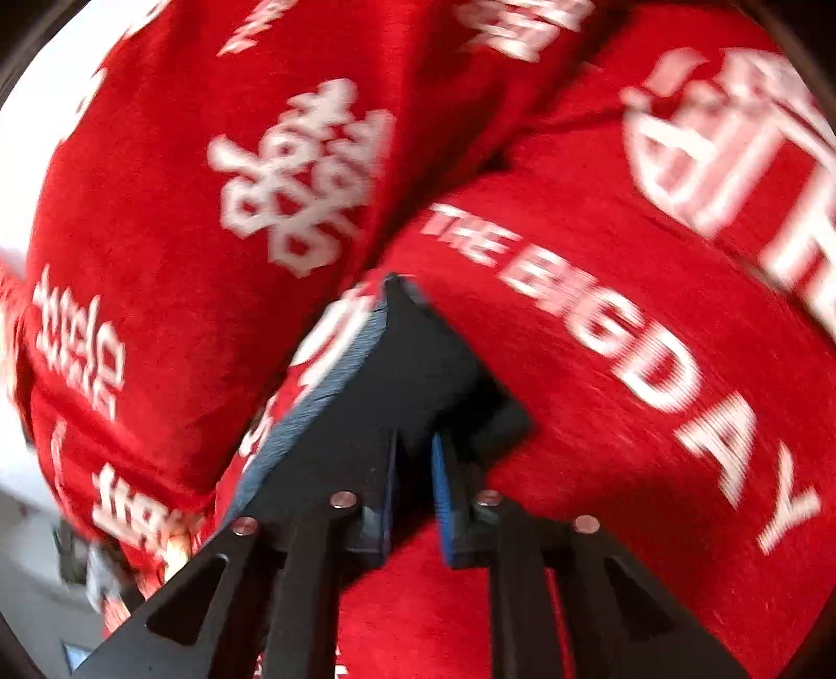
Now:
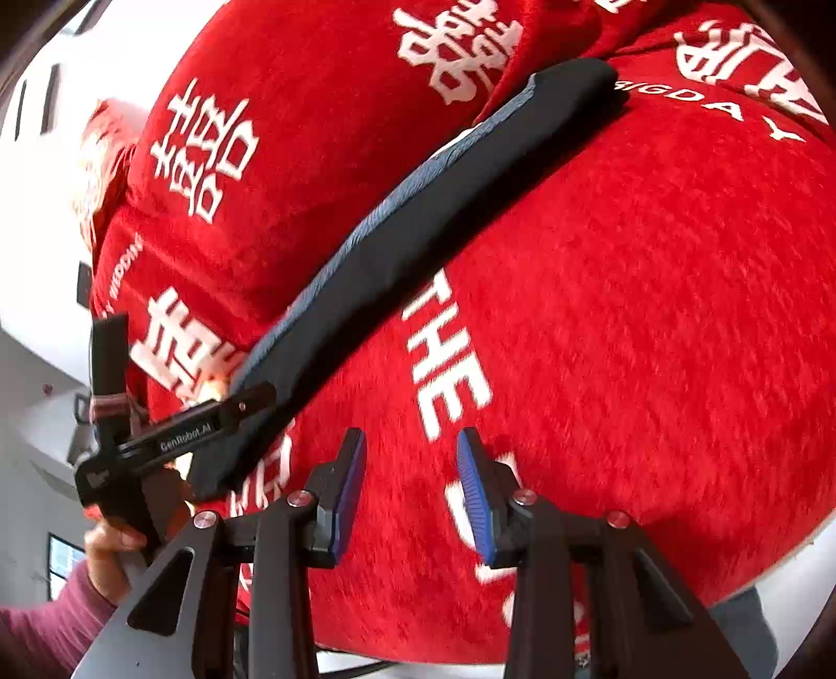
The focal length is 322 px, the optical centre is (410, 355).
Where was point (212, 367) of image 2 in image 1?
[169, 528]
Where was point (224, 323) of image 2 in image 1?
[166, 497]
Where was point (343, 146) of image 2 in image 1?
[204, 354]
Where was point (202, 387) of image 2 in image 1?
[167, 543]
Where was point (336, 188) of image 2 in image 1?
[216, 393]
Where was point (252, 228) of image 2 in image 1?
[154, 434]
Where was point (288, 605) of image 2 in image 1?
on the gripper
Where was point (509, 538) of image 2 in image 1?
on the gripper
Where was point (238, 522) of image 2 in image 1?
on the gripper
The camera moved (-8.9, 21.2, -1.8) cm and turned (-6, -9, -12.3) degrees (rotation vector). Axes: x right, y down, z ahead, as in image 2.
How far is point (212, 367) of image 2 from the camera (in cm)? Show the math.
In image 1: (169, 528)
Lens distortion: too large to triangulate
Estimated depth ~ 69.3 cm
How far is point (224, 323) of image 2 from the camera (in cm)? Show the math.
In image 1: (166, 497)
Lens distortion: too large to triangulate
Estimated depth ~ 62.6 cm
